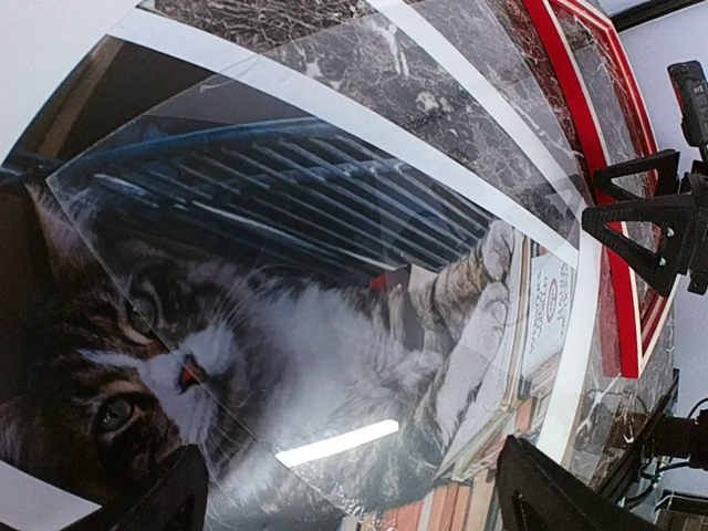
> How far are the gripper fingertips from the white strip at (343, 443)? Tell me briefly.
roughly 0.05m
